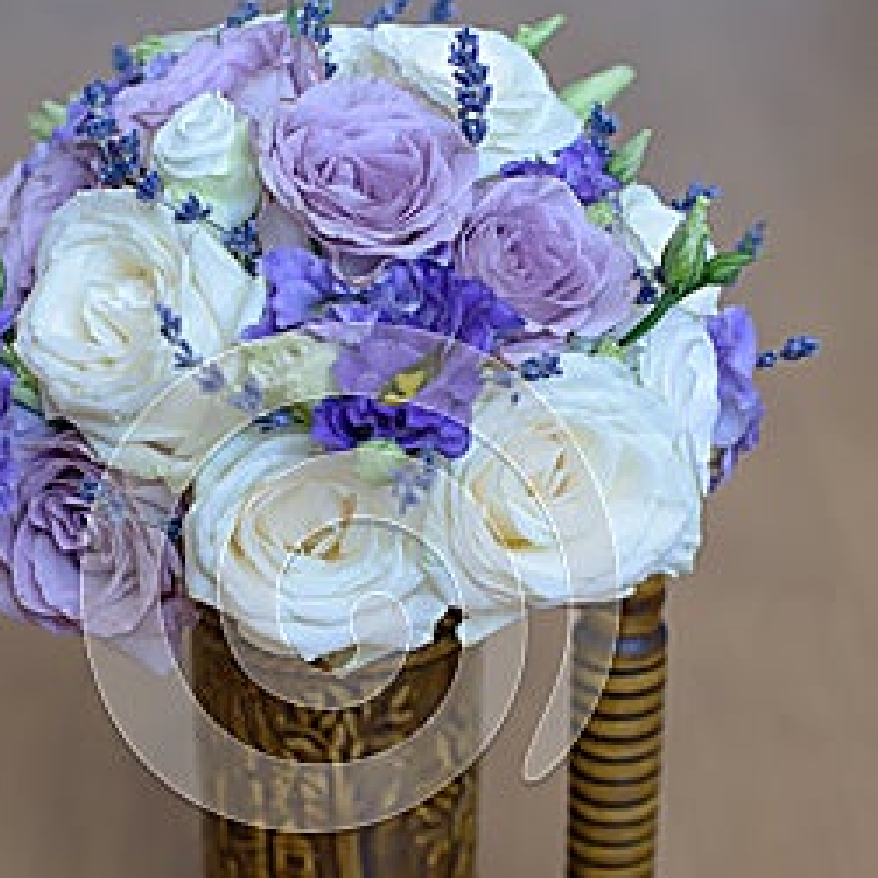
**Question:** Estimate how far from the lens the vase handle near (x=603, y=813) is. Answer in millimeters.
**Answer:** 1204 mm, roughly.

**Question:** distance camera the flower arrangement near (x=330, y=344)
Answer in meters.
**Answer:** Looks like 1.041 m.

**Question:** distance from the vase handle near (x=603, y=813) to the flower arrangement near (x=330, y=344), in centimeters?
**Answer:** Approximately 22.5 cm.

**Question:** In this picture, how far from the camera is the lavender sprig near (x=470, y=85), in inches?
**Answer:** It's 41.9 in away.

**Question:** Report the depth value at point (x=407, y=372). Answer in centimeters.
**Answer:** It's 103.9 cm away.

